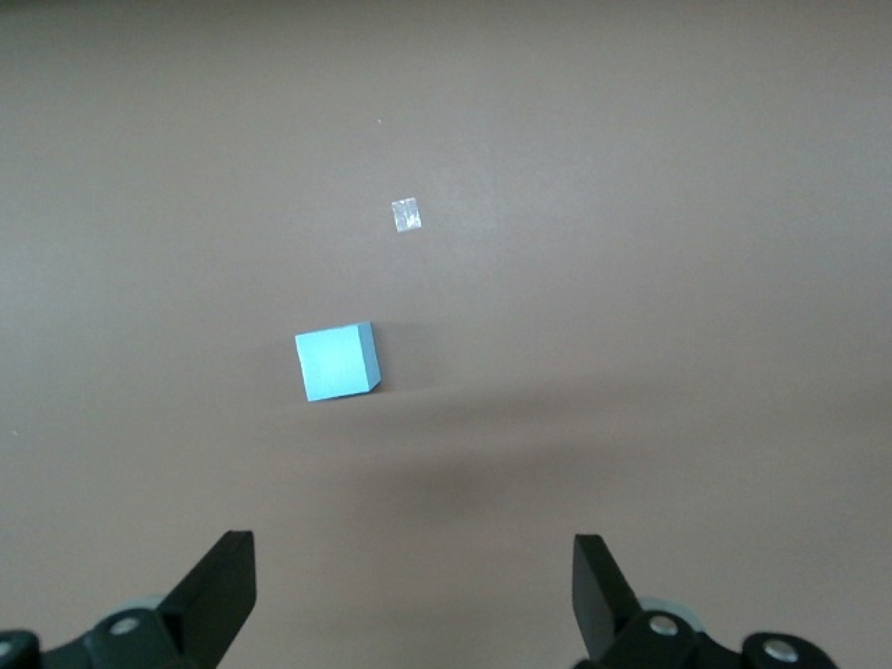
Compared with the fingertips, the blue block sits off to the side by nine centimetres left.
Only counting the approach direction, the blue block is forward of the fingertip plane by thirty-two centimetres.
